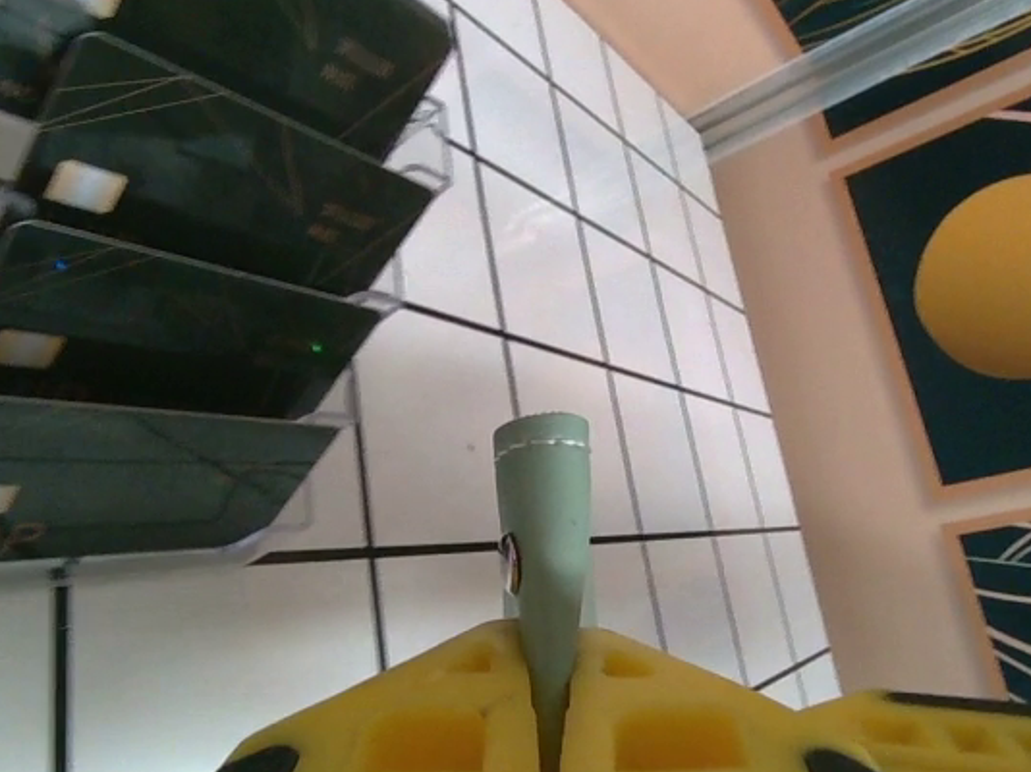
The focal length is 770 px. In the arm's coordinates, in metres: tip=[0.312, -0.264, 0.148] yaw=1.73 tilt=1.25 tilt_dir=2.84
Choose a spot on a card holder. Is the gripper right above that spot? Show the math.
Card holder: at (547, 520)
Spot straight below the gripper: (15, 743)
Gap right in the image ≈ -0.012 m, ignoring height (the point only appears right of the landing spot because of the viewpoint)
Gap up in the image ≈ 0.012 m
Image right, in the arm's axes = (cos(yaw), sin(yaw)) = (cos(1.73), sin(1.73)) = (-0.159, 0.987)
Image up, in the arm's axes = (-sin(yaw), cos(yaw)) = (-0.987, -0.159)
Move = gap right × image right + gap up × image up = -0.012 × (-0.159, 0.987) + 0.012 × (-0.987, -0.159) = (-0.010, -0.014) m
Goal = tip + move = (0.312, -0.264) + (-0.010, -0.014) = (0.302, -0.278) m
Length of the move = √((-0.010)² + (-0.014)²) = 0.017 m
Lined up (within 0.02 m)? 0.017 < 0.02, so yes
